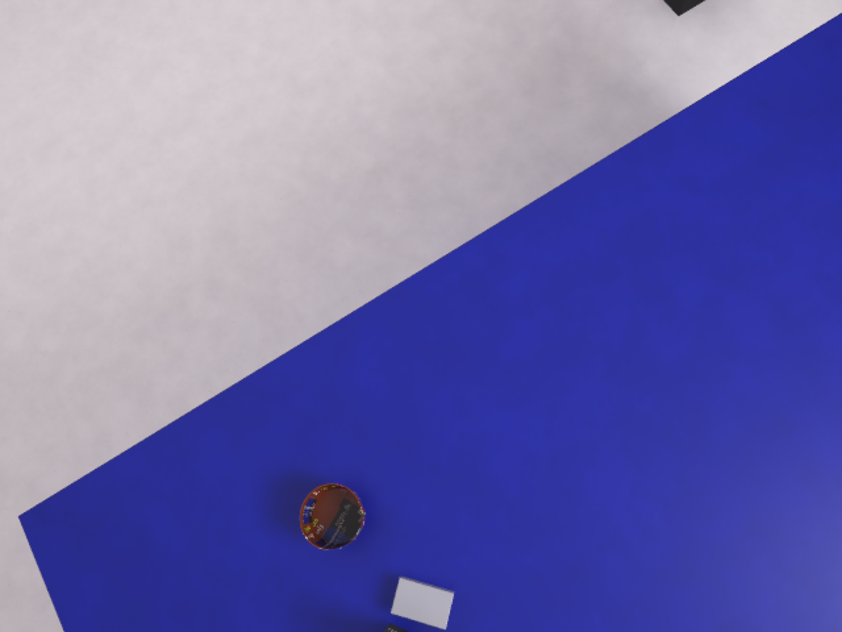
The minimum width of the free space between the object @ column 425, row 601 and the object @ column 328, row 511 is 6 cm.
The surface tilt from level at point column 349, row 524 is 0°.
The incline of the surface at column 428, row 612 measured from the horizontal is 0°.
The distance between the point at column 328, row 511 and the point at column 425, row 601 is 13 cm.
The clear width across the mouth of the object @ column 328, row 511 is 6 cm.
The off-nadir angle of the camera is 16°.
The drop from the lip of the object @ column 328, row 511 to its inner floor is 3 cm.
